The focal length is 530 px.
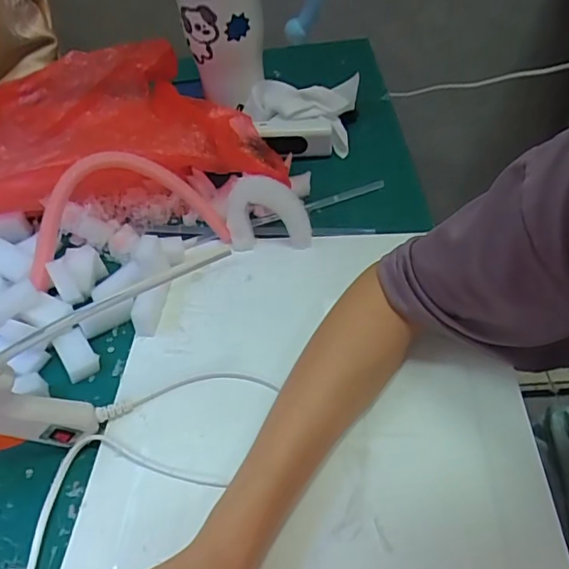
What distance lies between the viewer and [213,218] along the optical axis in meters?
0.504

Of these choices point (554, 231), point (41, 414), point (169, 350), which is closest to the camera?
point (554, 231)

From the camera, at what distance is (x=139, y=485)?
35.2 centimetres

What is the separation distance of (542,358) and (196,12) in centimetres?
47.2

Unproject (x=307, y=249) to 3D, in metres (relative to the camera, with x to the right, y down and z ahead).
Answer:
(0.022, -0.033, 0.499)

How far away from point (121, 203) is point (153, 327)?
173 mm

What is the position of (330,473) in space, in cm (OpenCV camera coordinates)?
(3.0, 12.4, 34.7)

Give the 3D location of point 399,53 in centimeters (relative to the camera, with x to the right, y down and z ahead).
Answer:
(28.2, -56.8, 128.8)

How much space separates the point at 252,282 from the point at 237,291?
0.052 ft

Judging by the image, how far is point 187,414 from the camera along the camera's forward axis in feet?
1.265

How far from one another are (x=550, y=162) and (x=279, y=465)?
22.8cm

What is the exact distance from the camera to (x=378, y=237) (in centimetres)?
49.9

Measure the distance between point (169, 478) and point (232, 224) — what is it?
0.760 ft

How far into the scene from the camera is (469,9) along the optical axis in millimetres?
1232

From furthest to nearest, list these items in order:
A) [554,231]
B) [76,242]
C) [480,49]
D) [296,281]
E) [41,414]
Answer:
[480,49] → [76,242] → [296,281] → [41,414] → [554,231]

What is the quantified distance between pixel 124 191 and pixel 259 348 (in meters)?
0.249

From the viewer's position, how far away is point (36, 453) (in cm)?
38.2

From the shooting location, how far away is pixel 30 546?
1.118 feet

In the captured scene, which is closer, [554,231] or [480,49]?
[554,231]

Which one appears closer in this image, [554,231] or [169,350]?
[554,231]

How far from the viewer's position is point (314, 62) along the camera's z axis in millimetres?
759

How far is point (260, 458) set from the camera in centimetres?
31.3

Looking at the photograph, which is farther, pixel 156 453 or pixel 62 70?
pixel 62 70
